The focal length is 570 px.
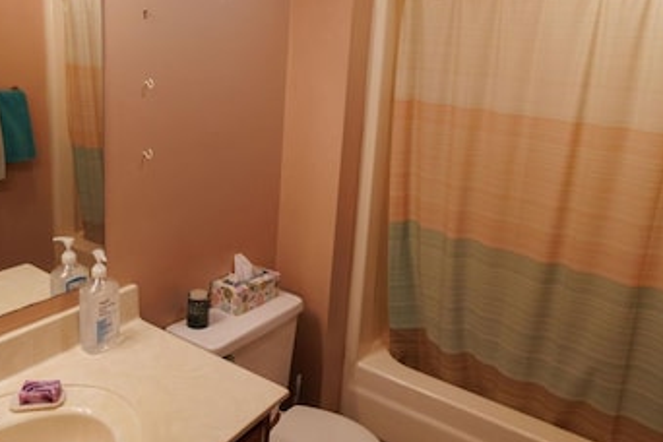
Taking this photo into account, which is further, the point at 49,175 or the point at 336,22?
the point at 336,22

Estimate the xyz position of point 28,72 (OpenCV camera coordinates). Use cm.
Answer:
(-68, -33, 117)

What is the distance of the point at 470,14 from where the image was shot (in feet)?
6.38

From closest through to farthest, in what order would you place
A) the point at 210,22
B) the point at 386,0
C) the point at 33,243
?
the point at 33,243 < the point at 210,22 < the point at 386,0

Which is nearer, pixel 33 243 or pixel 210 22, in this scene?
pixel 33 243

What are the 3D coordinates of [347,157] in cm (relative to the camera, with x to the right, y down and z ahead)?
(5, -23, 203)

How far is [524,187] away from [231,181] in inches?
39.1

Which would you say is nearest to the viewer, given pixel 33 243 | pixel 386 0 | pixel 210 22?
pixel 33 243

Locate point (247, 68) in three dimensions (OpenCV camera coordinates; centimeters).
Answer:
(-28, -50, 180)

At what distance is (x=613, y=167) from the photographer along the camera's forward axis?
6.13ft

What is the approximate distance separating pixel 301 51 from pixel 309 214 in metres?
0.59

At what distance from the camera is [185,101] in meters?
1.59

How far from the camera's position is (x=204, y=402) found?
4.07 feet

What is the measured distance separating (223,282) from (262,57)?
768 mm

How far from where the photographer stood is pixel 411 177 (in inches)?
85.3

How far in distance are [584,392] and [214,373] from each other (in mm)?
1349

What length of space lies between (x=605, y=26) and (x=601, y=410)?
1242 millimetres

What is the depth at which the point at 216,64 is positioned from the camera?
166 cm

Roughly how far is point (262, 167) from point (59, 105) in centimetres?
85

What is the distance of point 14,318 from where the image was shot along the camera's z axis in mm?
1262

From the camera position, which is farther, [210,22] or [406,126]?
[406,126]

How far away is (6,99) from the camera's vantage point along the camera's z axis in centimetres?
115

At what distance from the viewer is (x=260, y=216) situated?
2.05 meters
